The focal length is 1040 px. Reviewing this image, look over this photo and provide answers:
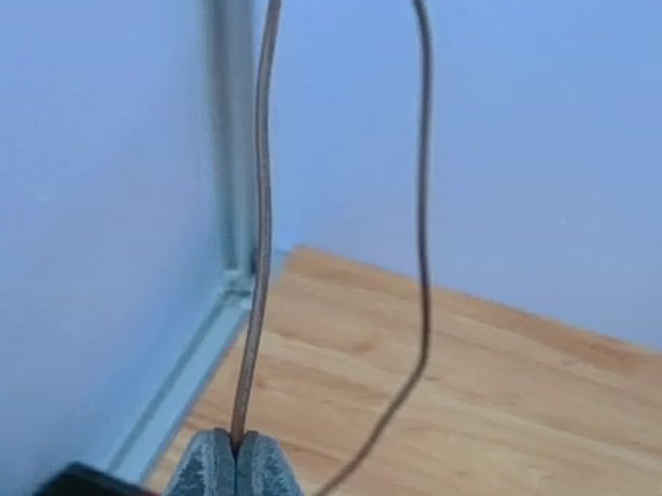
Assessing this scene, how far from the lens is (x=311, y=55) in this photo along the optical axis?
2.503 ft

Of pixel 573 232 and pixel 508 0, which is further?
pixel 573 232

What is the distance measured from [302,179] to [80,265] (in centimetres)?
23.2

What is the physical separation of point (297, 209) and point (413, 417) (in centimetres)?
20.8

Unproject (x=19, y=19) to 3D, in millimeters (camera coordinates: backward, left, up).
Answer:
(-535, 162, 118)

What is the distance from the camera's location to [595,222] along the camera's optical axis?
0.759m

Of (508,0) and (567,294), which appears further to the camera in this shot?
(567,294)

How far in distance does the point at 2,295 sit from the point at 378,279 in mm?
354

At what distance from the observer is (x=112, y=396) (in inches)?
30.25

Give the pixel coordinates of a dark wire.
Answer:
(425, 107)

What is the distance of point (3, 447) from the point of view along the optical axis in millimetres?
637

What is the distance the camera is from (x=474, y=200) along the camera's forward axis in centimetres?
79.1

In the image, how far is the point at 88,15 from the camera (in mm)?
599

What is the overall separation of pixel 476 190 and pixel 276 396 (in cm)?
21.2

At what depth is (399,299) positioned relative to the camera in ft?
2.772

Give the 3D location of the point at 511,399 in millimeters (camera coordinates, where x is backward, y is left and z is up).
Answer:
(-773, -131, -113)

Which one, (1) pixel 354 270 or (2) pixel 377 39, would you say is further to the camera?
(1) pixel 354 270

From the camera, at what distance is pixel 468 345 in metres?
0.811
